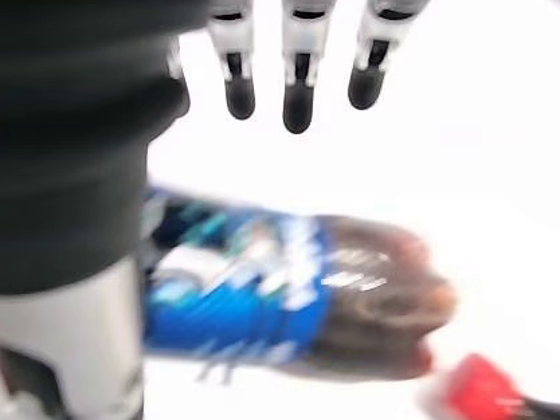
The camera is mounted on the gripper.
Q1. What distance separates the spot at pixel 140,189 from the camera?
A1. 7.5 cm

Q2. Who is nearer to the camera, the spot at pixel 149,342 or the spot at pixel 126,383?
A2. the spot at pixel 126,383

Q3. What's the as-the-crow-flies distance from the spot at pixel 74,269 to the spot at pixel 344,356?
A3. 10.1 cm

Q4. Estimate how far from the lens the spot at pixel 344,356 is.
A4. 14.5 cm

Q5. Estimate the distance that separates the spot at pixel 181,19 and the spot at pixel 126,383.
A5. 8.8 cm

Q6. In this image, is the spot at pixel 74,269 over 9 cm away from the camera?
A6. no

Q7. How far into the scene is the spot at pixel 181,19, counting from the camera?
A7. 6.6 cm

